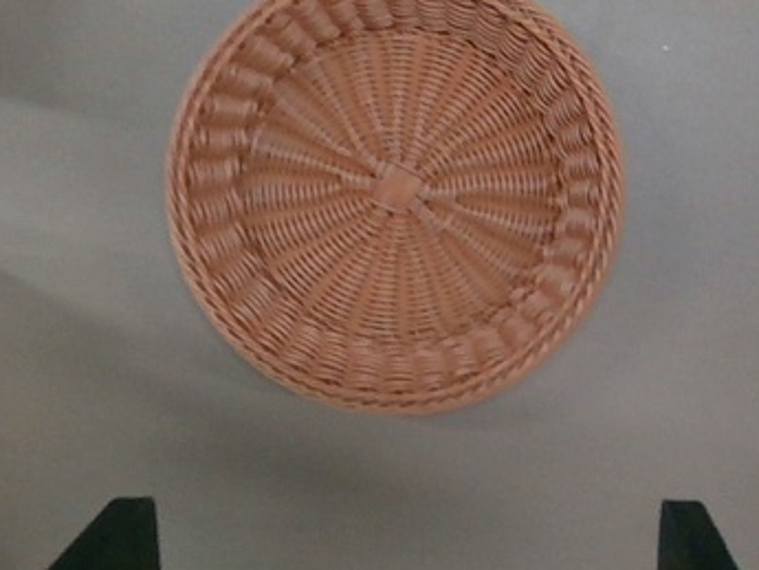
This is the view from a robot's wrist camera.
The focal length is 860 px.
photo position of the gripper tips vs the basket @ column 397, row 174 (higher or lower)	lower
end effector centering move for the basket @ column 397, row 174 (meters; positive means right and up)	(-0.041, 0.026)
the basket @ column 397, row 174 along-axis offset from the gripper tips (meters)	0.434
